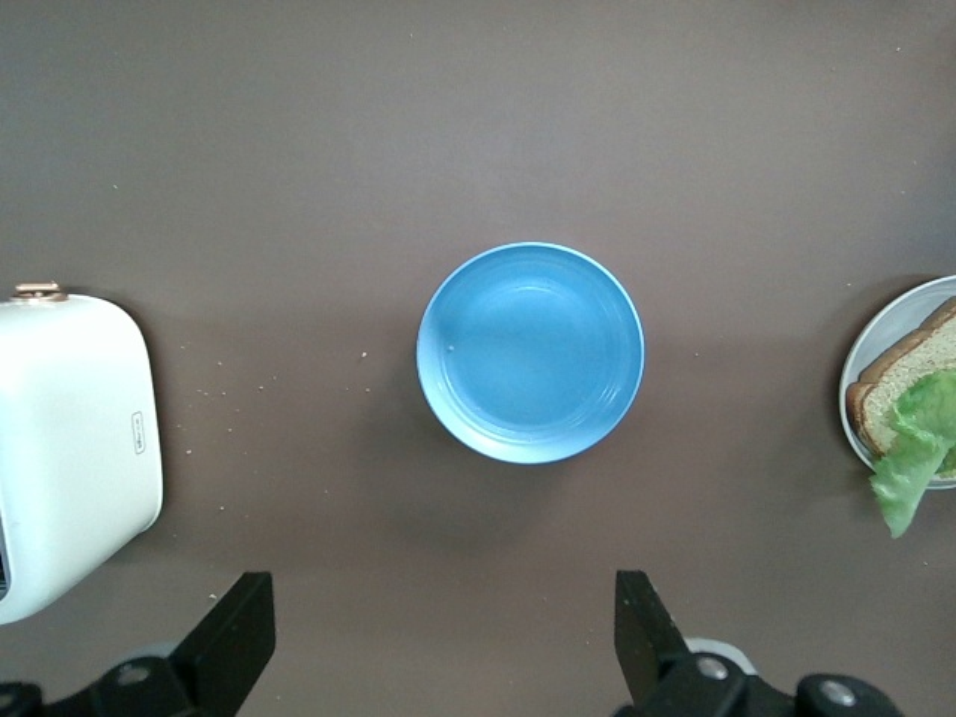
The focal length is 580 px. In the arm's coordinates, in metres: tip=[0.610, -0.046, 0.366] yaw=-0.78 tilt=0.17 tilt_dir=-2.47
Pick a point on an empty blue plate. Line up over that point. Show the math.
Empty blue plate: at (529, 350)
Going straight down, the gripper lands at: (479, 331)
Gap right in the picture ~ 0.045 m
Gap up in the picture ~ -0.019 m
Picture right, in the arm's axes = (cos(yaw), sin(yaw)) = (cos(-0.78), sin(-0.78)) = (0.711, -0.703)
Picture up, in the arm's axes = (-sin(yaw), cos(yaw)) = (0.703, 0.711)
Move = gap right * picture right + gap up * picture up = 0.045 * (0.711, -0.703) + (-0.019) * (0.703, 0.711) = (0.019, -0.045) m
New position = tip + move = (0.610, -0.046) + (0.019, -0.045) = (0.629, -0.091) m
Length of the move = sqrt(0.019**2 + (-0.045)**2) = 0.049 m
Lined up to begin with (within 0.02 m)? 0.049 >= 0.02, so no
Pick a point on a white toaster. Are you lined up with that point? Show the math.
White toaster: at (67, 448)
Going straight down, the gripper lands at: (479, 331)
Gap right in the picture ~ -0.301 m
Gap up in the picture ~ -0.057 m
Picture right, in the arm's axes = (cos(yaw), sin(yaw)) = (cos(-0.78), sin(-0.78)) = (0.711, -0.703)
Picture up, in the arm's axes = (-sin(yaw), cos(yaw)) = (0.703, 0.711)
Move = gap right * picture right + gap up * picture up = -0.301 * (0.711, -0.703) + (-0.057) * (0.703, 0.711) = (-0.254, 0.171) m
New position = tip + move = (0.610, -0.046) + (-0.254, 0.171) = (0.356, 0.125) m
Length of the move = sqrt((-0.254)**2 + 0.171**2) = 0.306 m
Lined up (within 0.02 m)? 0.306 >= 0.02, so no
